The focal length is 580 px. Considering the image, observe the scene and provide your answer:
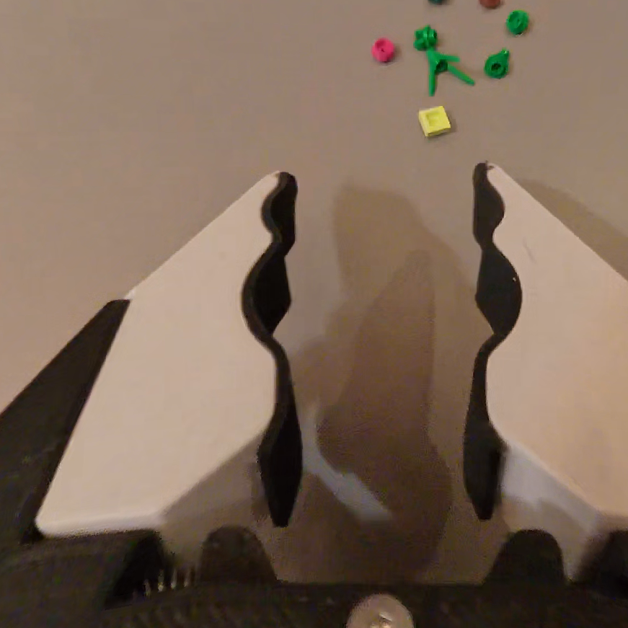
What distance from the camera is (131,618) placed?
0.189 ft

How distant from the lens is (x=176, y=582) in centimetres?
7.4

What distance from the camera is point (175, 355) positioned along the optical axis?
88mm

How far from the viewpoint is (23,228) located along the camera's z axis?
17.5cm

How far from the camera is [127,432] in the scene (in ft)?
0.26

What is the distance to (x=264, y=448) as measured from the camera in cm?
7.5

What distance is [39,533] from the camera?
0.07 m

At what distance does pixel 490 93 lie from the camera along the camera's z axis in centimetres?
18.0

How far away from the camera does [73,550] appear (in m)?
0.07
